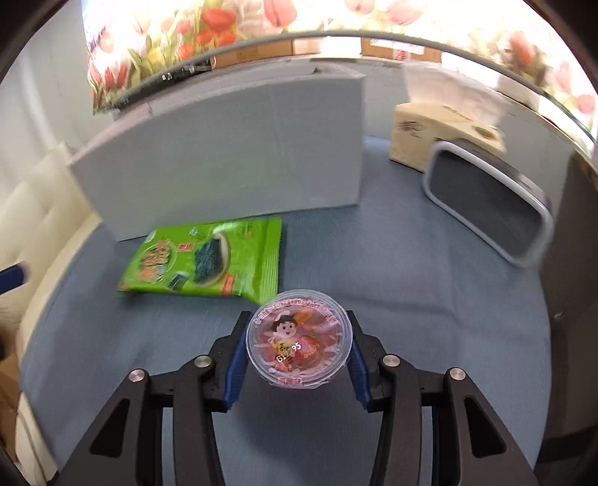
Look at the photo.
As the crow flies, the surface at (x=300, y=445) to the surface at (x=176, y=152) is 0.217 m.
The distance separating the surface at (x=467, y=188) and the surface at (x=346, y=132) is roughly 0.121 m.
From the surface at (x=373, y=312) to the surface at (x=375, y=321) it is 0.007 m.
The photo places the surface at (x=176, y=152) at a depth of 0.151 m.
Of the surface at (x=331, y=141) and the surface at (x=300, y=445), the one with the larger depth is the surface at (x=331, y=141).
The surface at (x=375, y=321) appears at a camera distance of 0.137 m.
